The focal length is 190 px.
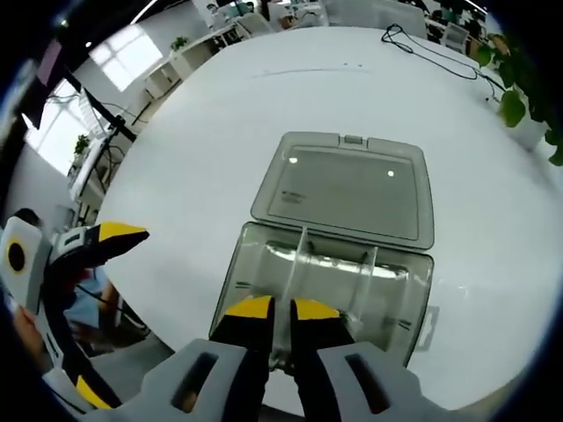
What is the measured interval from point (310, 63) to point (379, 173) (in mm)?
366

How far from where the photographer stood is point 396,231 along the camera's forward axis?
0.133 metres

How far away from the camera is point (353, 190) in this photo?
163 mm

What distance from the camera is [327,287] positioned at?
15.9 centimetres

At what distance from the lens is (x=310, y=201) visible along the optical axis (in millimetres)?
169

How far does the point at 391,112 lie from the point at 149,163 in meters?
0.505

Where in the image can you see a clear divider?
(295, 273)

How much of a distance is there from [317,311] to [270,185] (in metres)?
0.126

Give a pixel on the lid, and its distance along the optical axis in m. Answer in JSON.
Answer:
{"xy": [352, 185], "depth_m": 0.166}

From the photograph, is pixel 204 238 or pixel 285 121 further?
pixel 285 121

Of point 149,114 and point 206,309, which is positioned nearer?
point 206,309

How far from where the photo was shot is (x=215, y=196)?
0.241 m

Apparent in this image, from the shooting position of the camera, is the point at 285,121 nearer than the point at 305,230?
No

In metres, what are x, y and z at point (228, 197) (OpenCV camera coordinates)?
(-0.070, -0.023, 0.234)

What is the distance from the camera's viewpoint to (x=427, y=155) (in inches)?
6.93

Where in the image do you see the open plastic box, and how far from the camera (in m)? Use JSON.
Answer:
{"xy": [236, 277], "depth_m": 0.150}

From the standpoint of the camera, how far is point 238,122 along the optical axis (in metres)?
0.295

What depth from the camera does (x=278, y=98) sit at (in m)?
0.296

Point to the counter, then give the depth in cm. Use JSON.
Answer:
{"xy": [221, 115], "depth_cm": 32.6}

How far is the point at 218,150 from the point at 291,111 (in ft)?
0.443

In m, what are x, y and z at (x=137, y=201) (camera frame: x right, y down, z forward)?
(-0.308, -0.029, 0.310)
